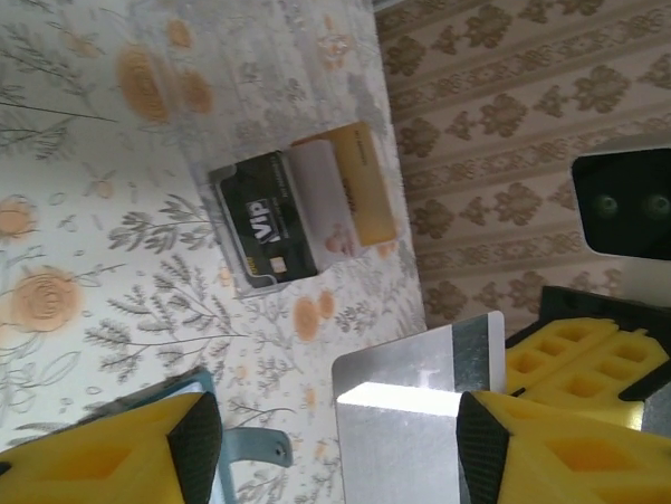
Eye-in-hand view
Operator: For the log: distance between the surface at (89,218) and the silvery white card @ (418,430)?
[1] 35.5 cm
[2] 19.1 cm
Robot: 2
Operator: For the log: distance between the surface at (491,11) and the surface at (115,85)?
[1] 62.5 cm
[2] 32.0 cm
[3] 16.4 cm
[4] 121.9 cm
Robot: 1
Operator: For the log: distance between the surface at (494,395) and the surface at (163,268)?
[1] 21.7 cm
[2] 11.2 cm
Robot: 1
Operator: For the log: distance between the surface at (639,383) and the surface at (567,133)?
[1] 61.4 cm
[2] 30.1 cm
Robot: 1
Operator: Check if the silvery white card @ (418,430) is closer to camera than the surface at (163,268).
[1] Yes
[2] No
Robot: 1
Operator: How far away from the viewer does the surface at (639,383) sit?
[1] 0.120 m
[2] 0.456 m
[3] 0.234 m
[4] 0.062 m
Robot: 1
